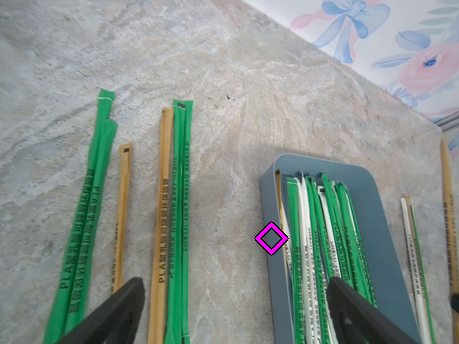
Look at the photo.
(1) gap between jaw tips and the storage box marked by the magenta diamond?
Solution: 12.0 centimetres.
